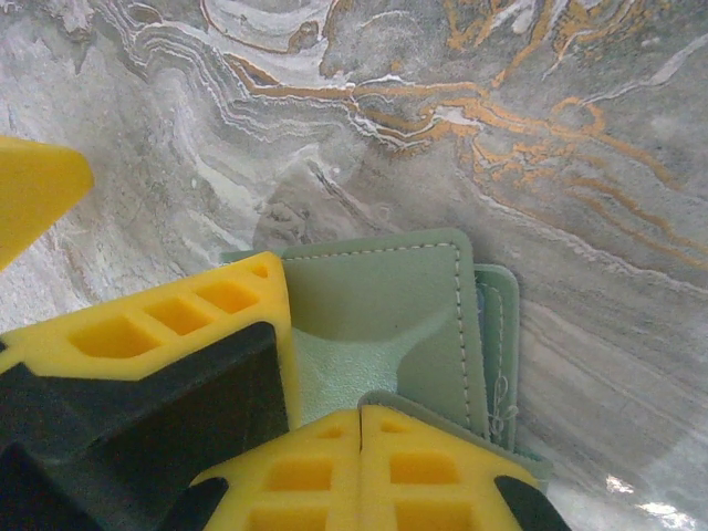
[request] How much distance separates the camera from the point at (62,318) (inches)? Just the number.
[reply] 2.6
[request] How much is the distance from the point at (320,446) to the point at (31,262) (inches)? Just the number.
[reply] 7.5
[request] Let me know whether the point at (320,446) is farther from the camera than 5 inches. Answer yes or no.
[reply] No
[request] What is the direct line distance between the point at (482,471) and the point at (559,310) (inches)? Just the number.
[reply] 1.6
